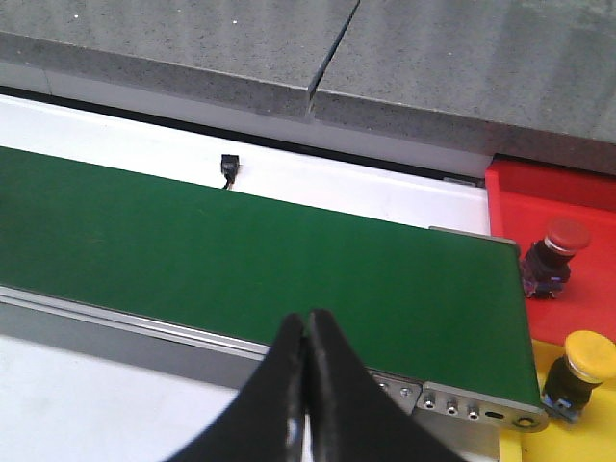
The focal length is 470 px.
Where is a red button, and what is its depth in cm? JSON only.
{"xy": [568, 233], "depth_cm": 41.5}
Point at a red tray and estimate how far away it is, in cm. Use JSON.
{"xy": [529, 194], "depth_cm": 56.8}
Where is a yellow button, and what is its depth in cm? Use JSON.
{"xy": [591, 351], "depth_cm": 33.0}
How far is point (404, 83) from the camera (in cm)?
56.5
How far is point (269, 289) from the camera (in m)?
0.358
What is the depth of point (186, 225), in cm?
40.0
